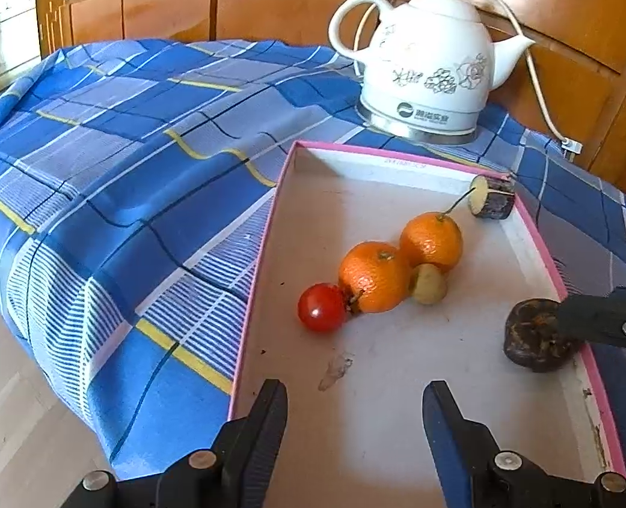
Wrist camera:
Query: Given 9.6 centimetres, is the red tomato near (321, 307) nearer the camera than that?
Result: No.
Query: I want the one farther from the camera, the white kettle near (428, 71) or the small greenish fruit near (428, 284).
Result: white kettle
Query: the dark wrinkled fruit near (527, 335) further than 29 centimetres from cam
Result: No.
